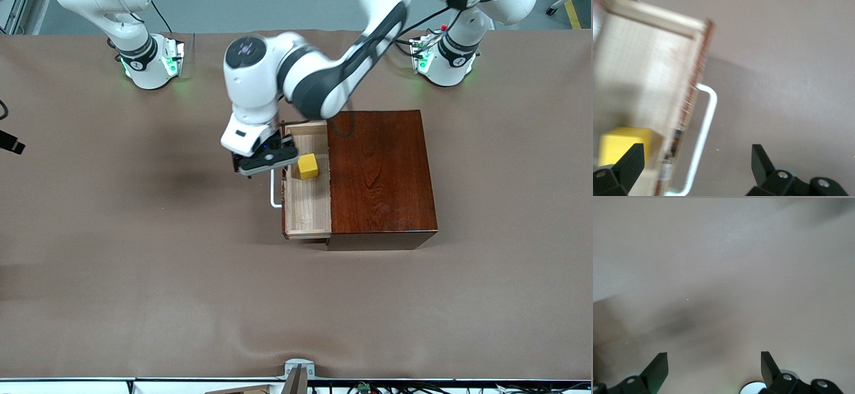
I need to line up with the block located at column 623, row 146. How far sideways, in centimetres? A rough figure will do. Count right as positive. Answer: -10
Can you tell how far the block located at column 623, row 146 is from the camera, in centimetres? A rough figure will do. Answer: 23
